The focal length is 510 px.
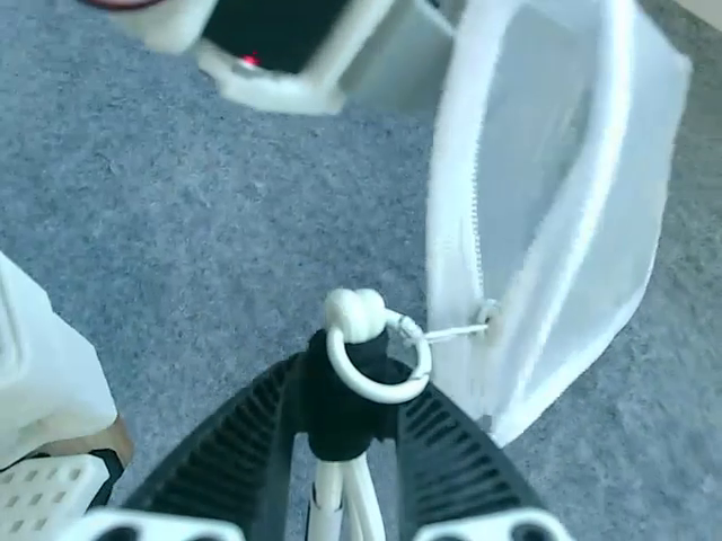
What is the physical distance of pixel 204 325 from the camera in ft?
0.850

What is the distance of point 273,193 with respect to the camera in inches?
11.90

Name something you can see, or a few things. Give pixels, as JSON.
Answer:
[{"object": "white pull ring", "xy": [380, 393]}, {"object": "translucent pouch", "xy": [565, 204]}]

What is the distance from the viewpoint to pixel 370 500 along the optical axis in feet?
0.403

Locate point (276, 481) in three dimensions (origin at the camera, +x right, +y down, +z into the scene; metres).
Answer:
(-0.017, 0.037, 0.091)

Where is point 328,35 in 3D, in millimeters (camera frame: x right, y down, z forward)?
(-9, -45, 96)

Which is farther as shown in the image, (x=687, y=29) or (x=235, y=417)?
(x=687, y=29)

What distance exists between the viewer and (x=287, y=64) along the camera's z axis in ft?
0.318

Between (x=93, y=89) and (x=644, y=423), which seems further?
(x=93, y=89)

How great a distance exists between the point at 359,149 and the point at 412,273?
0.094m

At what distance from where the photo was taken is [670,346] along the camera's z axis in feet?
0.878

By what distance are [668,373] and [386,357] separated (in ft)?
0.696

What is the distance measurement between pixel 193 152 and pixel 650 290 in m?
0.279

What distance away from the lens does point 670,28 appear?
1.317 feet

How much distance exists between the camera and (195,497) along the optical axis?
0.079m

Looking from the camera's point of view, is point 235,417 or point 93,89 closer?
point 235,417

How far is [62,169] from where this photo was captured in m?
0.303

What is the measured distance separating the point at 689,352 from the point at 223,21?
0.899 feet
